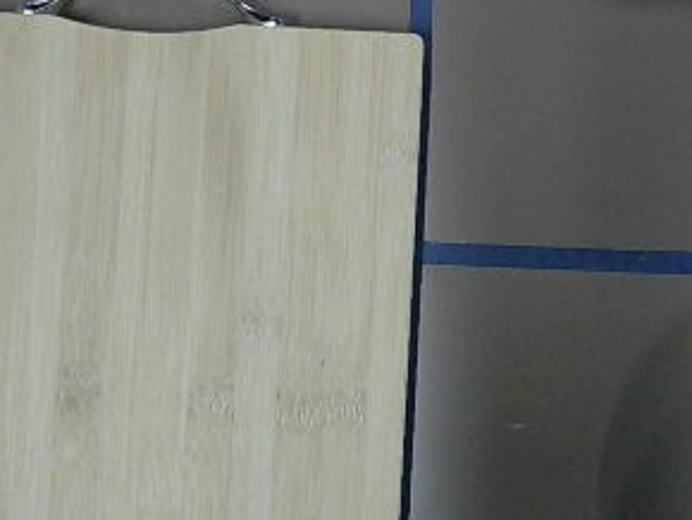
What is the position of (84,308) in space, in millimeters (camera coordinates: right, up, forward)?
(-111, -20, 480)

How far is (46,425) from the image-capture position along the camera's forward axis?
486mm

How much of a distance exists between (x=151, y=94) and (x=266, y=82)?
4.9 centimetres

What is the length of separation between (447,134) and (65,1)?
0.176 m

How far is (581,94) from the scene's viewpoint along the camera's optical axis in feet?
1.546

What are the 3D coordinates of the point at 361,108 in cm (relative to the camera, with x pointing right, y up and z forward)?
(0.7, 6.4, 46.5)

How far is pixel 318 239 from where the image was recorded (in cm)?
47.1

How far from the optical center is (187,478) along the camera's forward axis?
0.483 metres

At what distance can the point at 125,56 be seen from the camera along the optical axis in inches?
18.47

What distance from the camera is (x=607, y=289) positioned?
47.8 cm

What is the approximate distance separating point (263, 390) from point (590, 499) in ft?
0.493

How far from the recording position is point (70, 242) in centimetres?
47.8

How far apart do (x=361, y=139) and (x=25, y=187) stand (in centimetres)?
14.4

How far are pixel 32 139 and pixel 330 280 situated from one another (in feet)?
0.459

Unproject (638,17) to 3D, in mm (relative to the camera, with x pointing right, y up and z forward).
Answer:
(127, 105, 466)

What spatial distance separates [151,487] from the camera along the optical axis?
484 mm

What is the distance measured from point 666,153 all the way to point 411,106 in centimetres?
11.4

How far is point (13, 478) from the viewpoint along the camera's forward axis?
0.489 m
